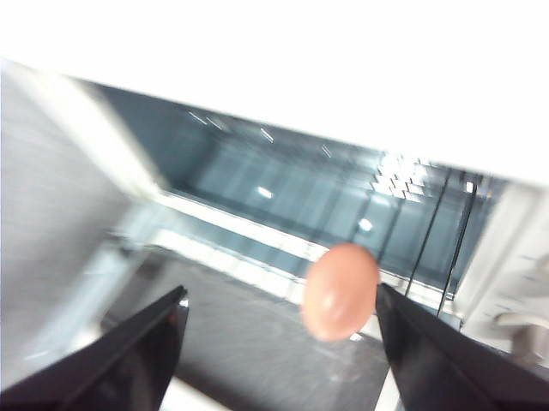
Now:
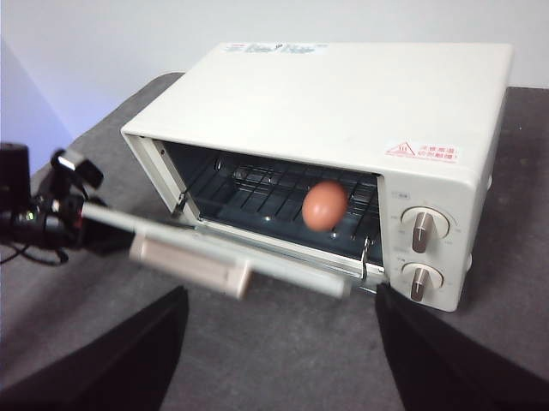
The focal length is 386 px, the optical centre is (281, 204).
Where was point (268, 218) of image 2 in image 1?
[263, 191]
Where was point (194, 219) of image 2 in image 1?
[154, 195]
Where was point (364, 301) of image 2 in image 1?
hidden
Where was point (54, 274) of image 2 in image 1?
out of view
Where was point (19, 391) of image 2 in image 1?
on the gripper
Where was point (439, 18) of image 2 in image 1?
out of view
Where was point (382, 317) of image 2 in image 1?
on the gripper
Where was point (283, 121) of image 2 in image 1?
[301, 47]
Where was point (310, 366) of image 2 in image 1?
out of view
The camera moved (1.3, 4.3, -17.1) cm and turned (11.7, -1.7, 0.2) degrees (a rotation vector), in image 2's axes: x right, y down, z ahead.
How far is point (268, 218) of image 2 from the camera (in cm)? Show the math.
Same point in image 1: (263, 191)
Lens distortion: small
Corrected for the turn = (263, 191) rotated by (-11.7, 1.7, -0.2) degrees = (274, 270)
Parallax in y = 270 - 218 = 52 px
Pixels from centre = 270 - 204 = 66 px
Depth = (focal length × move down - pixels from centre × move ahead) / parallax = (386 × 4.3 - 66 × (-17.1)) / 52 = (1659.8 - (-1128.6)) / 52 = 2788.4 / 52 = 53.6 cm
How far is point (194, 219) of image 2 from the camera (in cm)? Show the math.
Same point in image 1: (154, 195)
Lens distortion: small
Corrected for the turn = (154, 195) rotated by (-11.7, 1.7, -0.2) degrees = (165, 275)
Parallax in y = 275 - 219 = 56 px
Pixels from centre = 275 - 204 = 71 px
Depth = (focal length × move down - pixels from centre × move ahead) / parallax = (386 × 4.3 - 71 × (-17.1)) / 56 = (1659.8 - (-1214.1)) / 56 = 2873.9 / 56 = 51.3 cm
